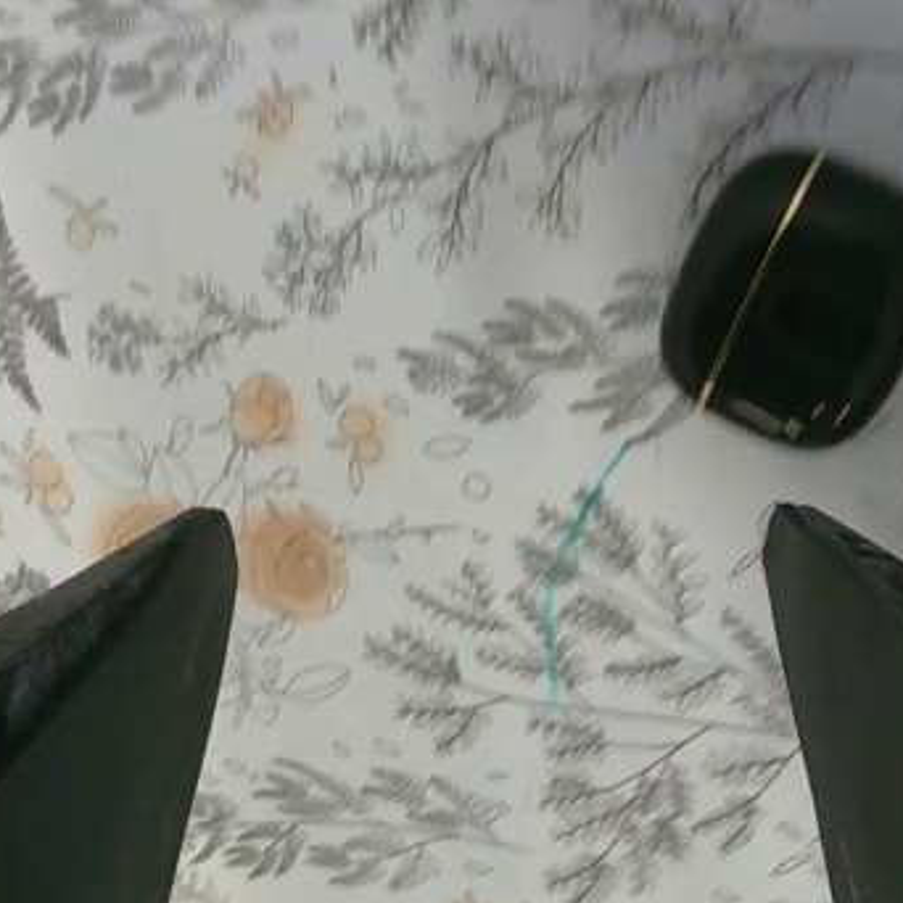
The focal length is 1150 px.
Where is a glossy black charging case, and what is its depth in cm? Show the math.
Location: (840, 312)
Edge pixels: (739, 424), (863, 176)
Span in the image = sqrt((863 - 739)^2 + (424 - 176)^2) = 277 px
Real span: about 5.1 cm
Distance = focal length * real span / span in the image = 1150 * 5.1 / 277 = 21.2 cm
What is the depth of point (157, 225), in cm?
27.6
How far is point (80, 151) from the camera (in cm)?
28.0
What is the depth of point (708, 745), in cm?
25.2
